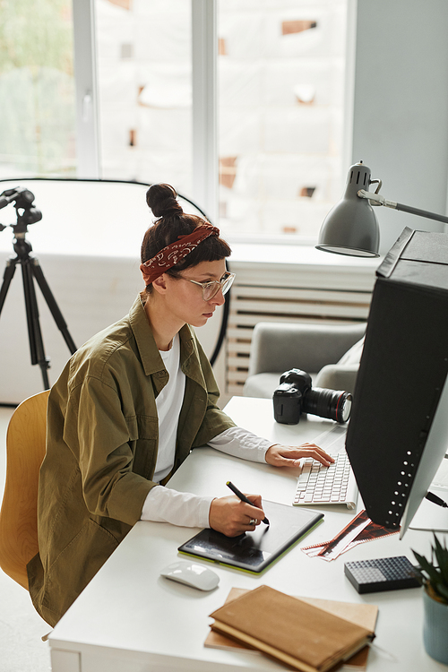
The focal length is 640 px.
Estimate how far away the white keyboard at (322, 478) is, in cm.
127.1
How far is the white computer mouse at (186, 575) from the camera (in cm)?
93.4
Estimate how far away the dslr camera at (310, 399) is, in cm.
166.5
